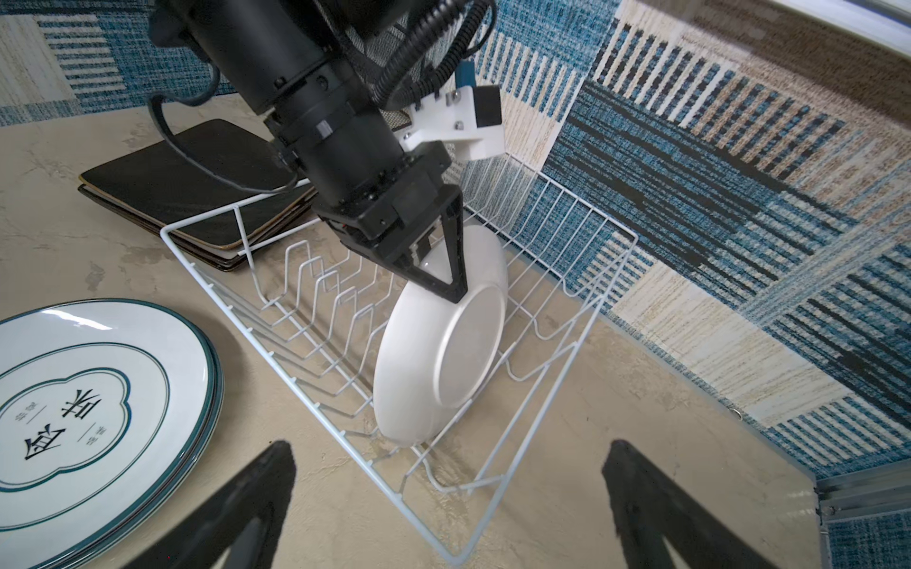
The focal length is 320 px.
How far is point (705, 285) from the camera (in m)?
0.436
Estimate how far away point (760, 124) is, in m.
0.339
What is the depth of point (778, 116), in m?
0.327
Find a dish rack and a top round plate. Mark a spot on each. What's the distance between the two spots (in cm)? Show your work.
Dish rack: at (314, 303), depth ≈ 39.2 cm
Top round plate: at (109, 376), depth ≈ 28.6 cm
Offset across the image ≈ 15.0 cm
Depth offset = 39.2 - 28.6 = 10.6 cm
Straight-line distance = √(offset across the image² + depth offset²) = √(15.0² + 10.6²) = 18.4 cm
